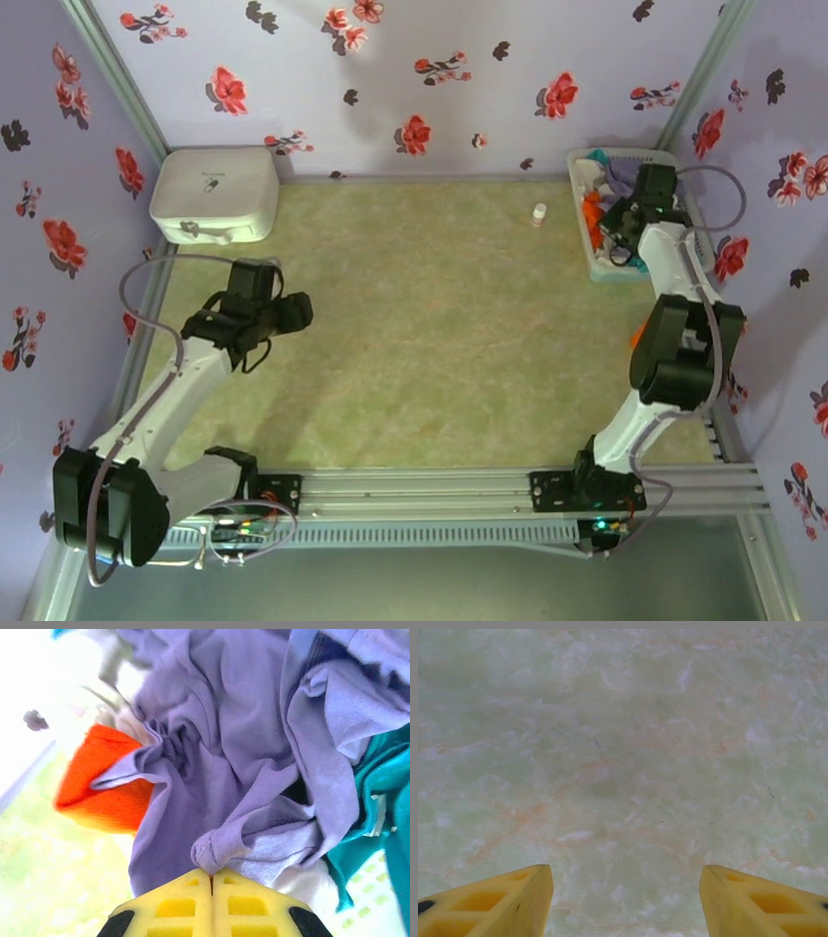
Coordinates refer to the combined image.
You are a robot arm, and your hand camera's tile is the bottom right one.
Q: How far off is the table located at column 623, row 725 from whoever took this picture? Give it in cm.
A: 25.0 centimeters
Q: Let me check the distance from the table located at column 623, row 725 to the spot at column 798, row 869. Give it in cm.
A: 23.1 centimeters
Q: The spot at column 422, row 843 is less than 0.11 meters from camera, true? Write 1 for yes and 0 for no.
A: 0
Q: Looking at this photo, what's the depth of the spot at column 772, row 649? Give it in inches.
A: 12.1 inches
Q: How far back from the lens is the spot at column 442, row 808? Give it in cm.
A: 20.6 centimeters
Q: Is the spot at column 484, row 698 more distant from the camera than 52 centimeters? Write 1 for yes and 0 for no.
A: 0
